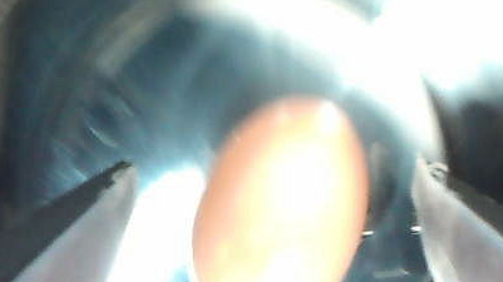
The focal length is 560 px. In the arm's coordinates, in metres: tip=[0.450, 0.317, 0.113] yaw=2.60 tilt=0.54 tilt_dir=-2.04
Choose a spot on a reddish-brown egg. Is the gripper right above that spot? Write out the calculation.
Reddish-brown egg: at (279, 212)
Spot straight below the gripper: (287, 172)
Offset right in the picture ≈ -0.002 m
Offset up in the picture ≈ -0.010 m
Picture right, in the arm's axes = (cos(yaw), sin(yaw)) = (cos(2.60), sin(2.60)) = (-0.857, 0.516)
Picture up, in the arm's axes = (-sin(yaw), cos(yaw)) = (-0.516, -0.857)
Move = offset right × picture right + offset up × picture up = -0.002 × (-0.857, 0.516) + (-0.010) × (-0.516, -0.857) = (0.007, 0.008) m
Target = tip + move = (0.450, 0.317) + (0.007, 0.008) = (0.457, 0.325) m
Distance to move = √(0.007² + 0.008²) = 0.011 m
Lined up (within 0.02 m)? 0.011 < 0.02, so yes
